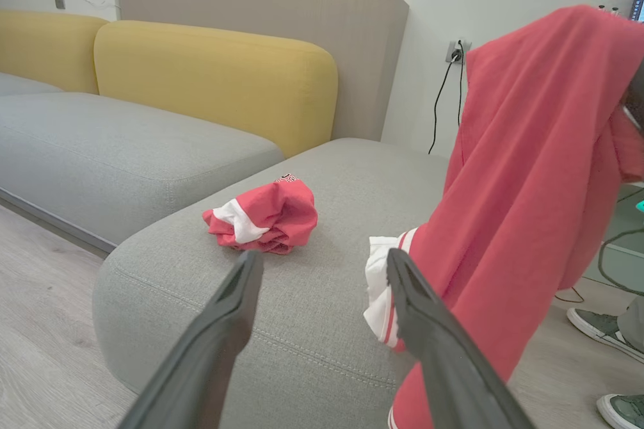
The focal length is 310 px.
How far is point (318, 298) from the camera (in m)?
0.425
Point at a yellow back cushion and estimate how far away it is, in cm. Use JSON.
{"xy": [250, 82], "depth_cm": 116.5}
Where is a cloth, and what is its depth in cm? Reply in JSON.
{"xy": [265, 221], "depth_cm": 43.5}
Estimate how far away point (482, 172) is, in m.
0.197
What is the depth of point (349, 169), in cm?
89.2
